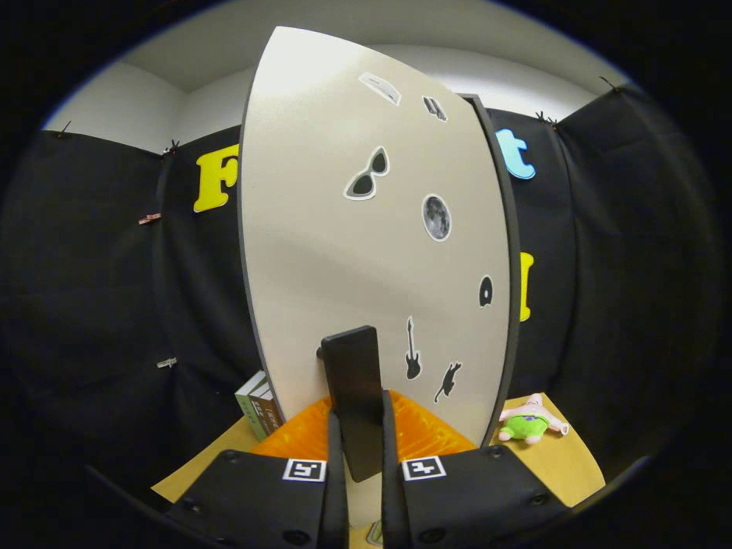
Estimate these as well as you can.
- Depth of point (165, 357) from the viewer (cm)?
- 83.4 cm
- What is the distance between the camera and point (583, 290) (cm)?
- 77.4 cm
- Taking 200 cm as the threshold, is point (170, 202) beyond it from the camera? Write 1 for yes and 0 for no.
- 0
